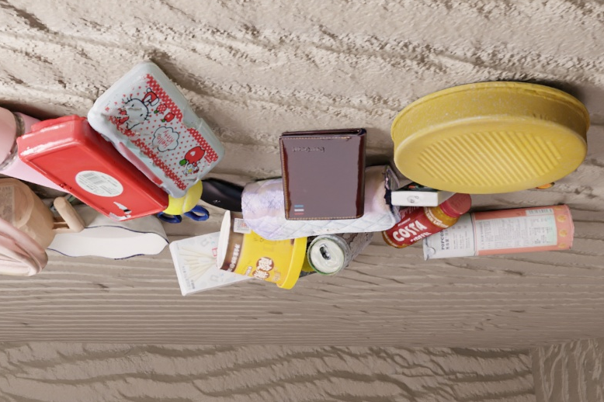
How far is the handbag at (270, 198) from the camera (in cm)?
93.5
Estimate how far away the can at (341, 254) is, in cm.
105.1
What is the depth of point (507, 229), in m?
1.06
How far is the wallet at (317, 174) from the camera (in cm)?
82.1
